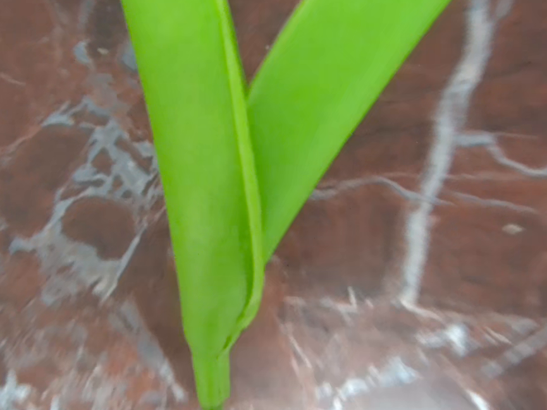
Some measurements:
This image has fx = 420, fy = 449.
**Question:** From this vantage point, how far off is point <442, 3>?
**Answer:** roughly 0.110 meters

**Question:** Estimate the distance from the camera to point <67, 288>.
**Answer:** roughly 0.110 meters

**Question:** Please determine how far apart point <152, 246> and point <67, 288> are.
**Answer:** roughly 0.027 meters

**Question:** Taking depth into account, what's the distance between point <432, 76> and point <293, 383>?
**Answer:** roughly 0.084 meters

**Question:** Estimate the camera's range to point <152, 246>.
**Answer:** roughly 0.112 meters

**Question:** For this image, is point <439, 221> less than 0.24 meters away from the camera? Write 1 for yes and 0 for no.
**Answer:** 1

